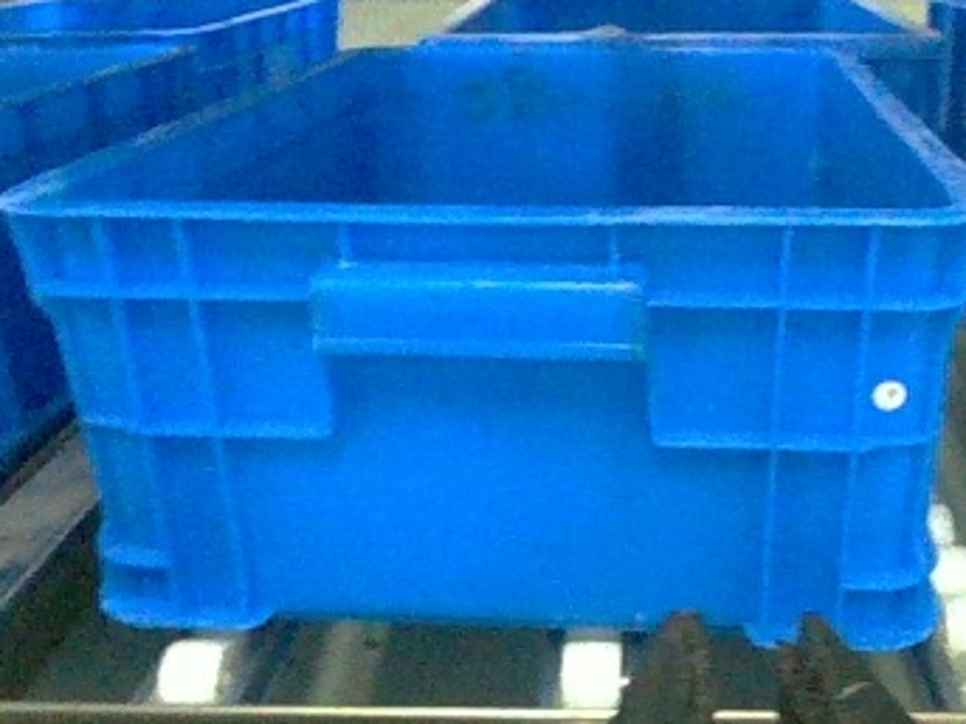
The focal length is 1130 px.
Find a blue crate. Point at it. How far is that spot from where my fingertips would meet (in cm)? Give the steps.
Where the fingertips would meet: pixel (728, 657), depth ≈ 10.1 cm
Blue crate: pixel (446, 333), depth ≈ 34.5 cm
Forward = object depth − fingertip depth = 34.5 − 10.1 = 24.4 cm
Right of the fingertips ≈ -6.4 cm
Down from the fingertips ≈ -4.4 cm
Distance = √(forward² + right² + down²) = √(24.4² + (-6.4)² + (-4.4)²) = 25.6 cm
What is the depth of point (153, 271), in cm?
35.6
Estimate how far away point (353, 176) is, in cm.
70.2
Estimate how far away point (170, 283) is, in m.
0.358
